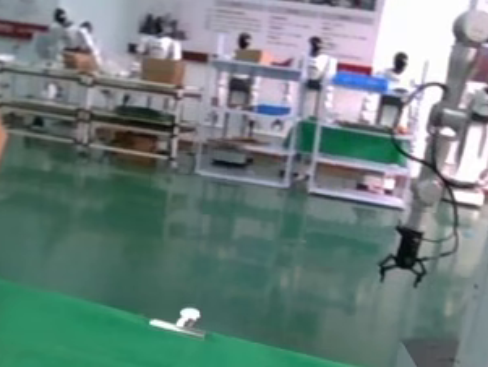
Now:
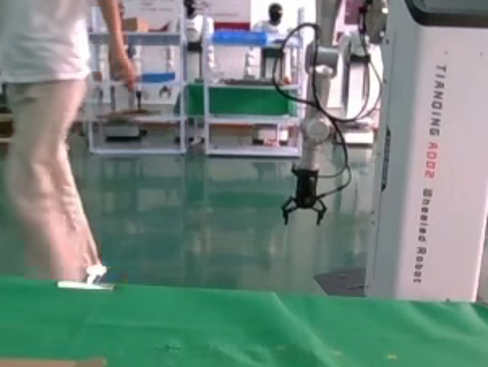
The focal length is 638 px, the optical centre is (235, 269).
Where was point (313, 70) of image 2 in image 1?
[435, 131]
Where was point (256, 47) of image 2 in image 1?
[376, 94]
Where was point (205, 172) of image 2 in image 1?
[304, 210]
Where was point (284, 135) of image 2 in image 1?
[390, 184]
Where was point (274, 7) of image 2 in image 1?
[400, 56]
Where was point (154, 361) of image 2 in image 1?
out of view
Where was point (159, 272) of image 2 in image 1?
[244, 304]
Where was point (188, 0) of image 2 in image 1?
[315, 39]
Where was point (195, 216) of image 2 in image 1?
[288, 252]
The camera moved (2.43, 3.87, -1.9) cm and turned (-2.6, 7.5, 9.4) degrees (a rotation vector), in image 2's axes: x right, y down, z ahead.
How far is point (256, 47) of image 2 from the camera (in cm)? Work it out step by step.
Match in image 1: (376, 94)
Lens distortion: small
Corrected for the turn = (376, 94) rotated by (2.6, -7.5, -9.4) degrees = (260, 52)
Shift in y = 52 - 47 = 5 px, too small to triangulate
Depth ≈ 544.8 cm
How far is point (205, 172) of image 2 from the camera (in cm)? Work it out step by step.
Match in image 1: (304, 210)
Lens distortion: small
Corrected for the turn = (304, 210) rotated by (2.6, -7.5, -9.4) degrees = (208, 177)
Shift in y = 177 - 172 = 5 px, too small to triangulate
Depth ≈ 509.5 cm
